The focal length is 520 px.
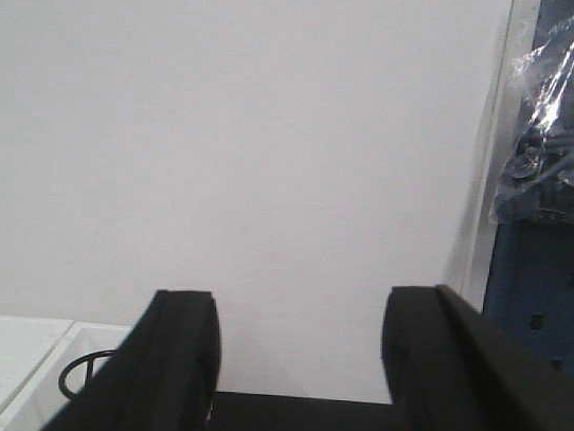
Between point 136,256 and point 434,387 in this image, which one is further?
point 136,256

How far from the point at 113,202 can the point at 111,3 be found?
22.5 centimetres

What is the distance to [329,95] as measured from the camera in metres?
0.59

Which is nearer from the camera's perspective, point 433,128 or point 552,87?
point 552,87

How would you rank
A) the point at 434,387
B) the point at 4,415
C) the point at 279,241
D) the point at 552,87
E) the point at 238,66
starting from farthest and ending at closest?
1. the point at 279,241
2. the point at 238,66
3. the point at 552,87
4. the point at 4,415
5. the point at 434,387

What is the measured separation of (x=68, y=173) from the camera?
622 millimetres

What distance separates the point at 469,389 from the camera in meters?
0.08

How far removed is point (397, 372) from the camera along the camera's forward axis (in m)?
0.10

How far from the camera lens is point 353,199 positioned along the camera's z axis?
2.056ft

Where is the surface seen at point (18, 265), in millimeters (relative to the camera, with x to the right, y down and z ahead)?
(-323, 59, 652)

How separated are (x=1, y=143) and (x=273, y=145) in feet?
1.02

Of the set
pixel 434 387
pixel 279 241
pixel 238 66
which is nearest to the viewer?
pixel 434 387

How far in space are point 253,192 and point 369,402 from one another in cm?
31.4

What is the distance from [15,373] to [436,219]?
1.684ft

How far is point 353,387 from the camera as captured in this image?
0.69 metres

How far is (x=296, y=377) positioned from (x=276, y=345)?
0.05m

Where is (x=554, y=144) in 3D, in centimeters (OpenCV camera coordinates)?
(26.9, -7.1, 51.8)

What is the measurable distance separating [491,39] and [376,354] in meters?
0.41

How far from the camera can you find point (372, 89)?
1.945 feet

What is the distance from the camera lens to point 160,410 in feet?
0.25

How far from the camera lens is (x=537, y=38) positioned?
1.792ft

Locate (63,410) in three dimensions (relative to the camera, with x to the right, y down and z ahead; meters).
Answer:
(-0.032, 0.028, 0.080)

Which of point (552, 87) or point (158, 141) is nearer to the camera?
point (552, 87)
